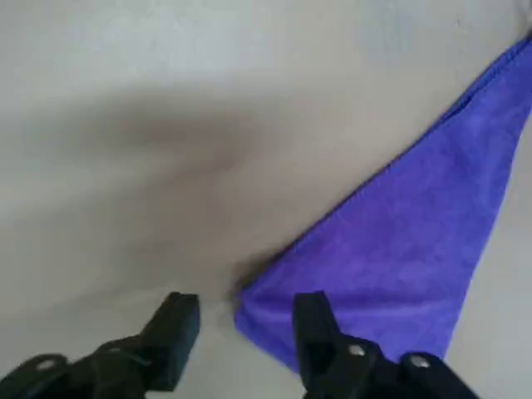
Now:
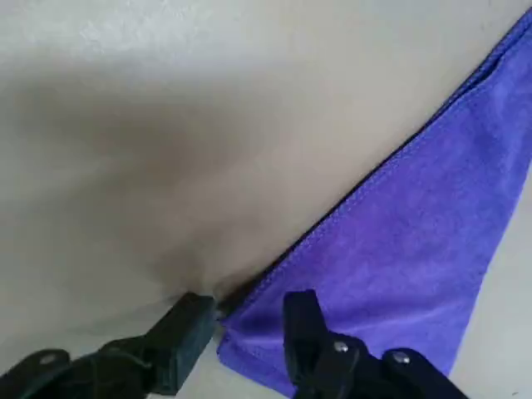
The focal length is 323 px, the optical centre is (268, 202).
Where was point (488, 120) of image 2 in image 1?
[467, 144]
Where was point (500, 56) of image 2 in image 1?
[474, 94]
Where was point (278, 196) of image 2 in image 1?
[291, 196]
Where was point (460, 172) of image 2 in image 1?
[444, 185]
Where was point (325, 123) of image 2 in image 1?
[330, 140]
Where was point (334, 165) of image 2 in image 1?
[337, 173]
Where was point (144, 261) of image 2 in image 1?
[187, 239]
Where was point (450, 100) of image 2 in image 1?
[434, 126]
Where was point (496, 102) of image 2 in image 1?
[473, 129]
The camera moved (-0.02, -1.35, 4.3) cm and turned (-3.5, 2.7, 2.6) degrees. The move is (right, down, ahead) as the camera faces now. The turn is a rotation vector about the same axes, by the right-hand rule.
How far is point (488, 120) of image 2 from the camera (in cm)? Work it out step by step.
Match in image 1: (467, 144)
Lens distortion: small
Without the rotation = (467, 144) rotated by (3.5, -2.7, -2.6) degrees = (446, 117)
Parallax in x = 446 - 488 = -42 px
Pixels from centre = 446 - 268 = 178 px
Depth = (focal length * move right - pixels from centre * move ahead) / parallax = (323 * (-0.02) - 178 * 4.3) / (-42) = (-6.46 - 765.4) / (-42) = -771.86 / (-42) = 18.4 cm
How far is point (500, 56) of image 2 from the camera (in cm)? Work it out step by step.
Match in image 1: (474, 94)
Lens distortion: small
Without the rotation = (474, 94) rotated by (3.5, -2.7, -2.6) degrees = (452, 66)
Parallax in x = 452 - 500 = -48 px
Pixels from centre = 452 - 268 = 184 px
Depth = (focal length * move right - pixels from centre * move ahead) / parallax = (323 * (-0.02) - 184 * 4.3) / (-48) = (-6.46 - 791.2) / (-48) = -797.66 / (-48) = 16.6 cm
